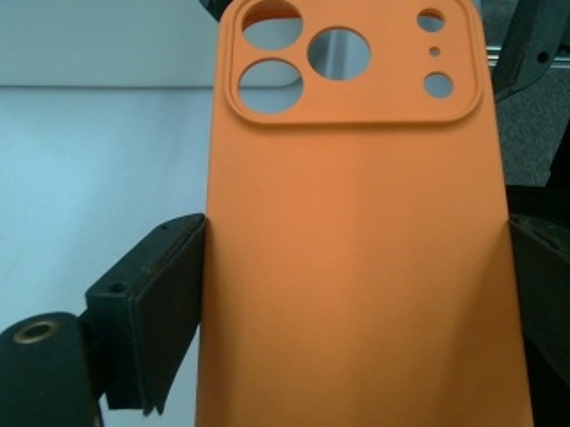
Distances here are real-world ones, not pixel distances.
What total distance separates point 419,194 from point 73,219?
232 mm

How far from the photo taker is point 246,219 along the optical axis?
0.288 ft

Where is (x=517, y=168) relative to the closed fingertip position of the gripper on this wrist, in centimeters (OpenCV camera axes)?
(57.1, -12.3, 82.3)

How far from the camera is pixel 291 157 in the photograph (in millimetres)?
90

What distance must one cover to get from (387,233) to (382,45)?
0.156 feet

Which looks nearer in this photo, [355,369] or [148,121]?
[355,369]

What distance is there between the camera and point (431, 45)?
9.4 centimetres

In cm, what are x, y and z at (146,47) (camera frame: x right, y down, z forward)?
(-8.9, -10.8, 25.7)

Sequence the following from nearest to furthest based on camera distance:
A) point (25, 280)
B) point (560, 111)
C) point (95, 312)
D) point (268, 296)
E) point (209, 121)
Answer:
point (95, 312) → point (268, 296) → point (25, 280) → point (209, 121) → point (560, 111)

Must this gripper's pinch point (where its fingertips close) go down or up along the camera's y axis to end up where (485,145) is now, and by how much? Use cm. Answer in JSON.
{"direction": "up", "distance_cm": 2.4}

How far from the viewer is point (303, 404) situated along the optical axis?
0.252 ft

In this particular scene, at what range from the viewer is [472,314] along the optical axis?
0.08 m

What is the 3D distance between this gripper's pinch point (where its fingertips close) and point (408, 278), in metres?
0.03

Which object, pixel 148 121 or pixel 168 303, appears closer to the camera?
pixel 168 303

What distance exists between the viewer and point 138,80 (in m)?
0.29

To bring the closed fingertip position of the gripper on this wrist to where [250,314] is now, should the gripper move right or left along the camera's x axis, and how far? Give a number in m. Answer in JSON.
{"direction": "left", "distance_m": 0.025}

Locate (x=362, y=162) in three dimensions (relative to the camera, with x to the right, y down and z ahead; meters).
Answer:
(0.018, -0.012, 0.088)

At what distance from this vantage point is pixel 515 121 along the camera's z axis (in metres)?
0.99

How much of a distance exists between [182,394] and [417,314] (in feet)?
0.50

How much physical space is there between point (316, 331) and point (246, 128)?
1.92 inches

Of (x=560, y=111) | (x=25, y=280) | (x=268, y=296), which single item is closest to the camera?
(x=268, y=296)

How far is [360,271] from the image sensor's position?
8.3cm

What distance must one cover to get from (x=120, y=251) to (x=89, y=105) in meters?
0.13

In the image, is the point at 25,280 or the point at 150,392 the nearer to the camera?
the point at 150,392

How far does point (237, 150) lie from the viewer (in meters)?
0.09

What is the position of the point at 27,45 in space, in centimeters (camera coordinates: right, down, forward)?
(-17.2, -11.3, 27.1)

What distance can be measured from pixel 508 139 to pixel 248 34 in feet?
3.17
